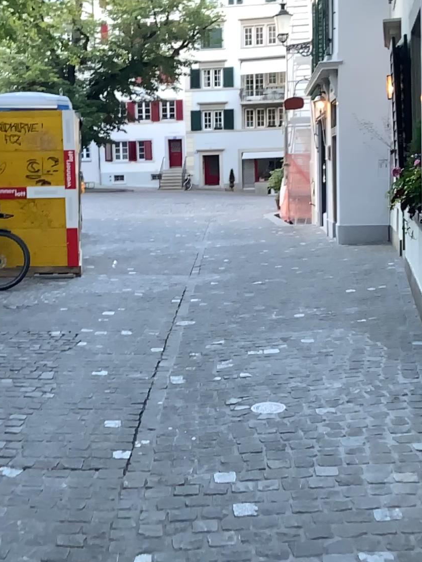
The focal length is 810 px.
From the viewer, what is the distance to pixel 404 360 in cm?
507

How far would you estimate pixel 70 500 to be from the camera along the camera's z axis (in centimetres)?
324

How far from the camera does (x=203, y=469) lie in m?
3.53

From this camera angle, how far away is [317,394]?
14.8 ft

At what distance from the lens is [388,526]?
288 cm

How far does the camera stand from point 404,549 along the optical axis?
2.71 metres

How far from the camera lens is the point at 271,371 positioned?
5.05 meters

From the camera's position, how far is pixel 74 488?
336 centimetres
